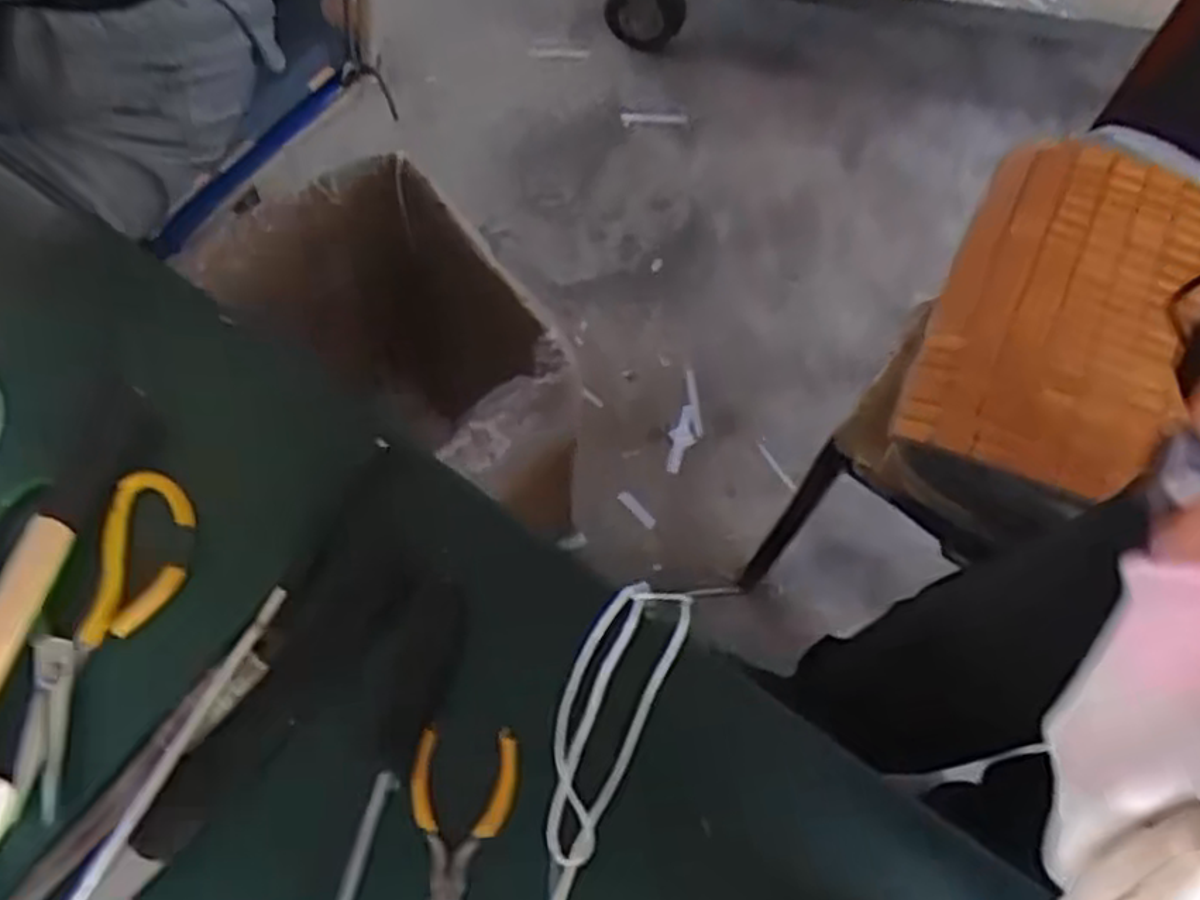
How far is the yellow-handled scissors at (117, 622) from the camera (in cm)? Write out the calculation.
Opposite edges: (177, 483), (14, 786)
True size across the line of sight ≈ 18.8 cm
Size in the image = sqrt((177 - 14)^2 + (786 - 483)^2) = 344 px
Focal length ≈ 960 px
Depth = focal length * true size / size in the image = 960 * 18.8 / 344 = 52.5 cm
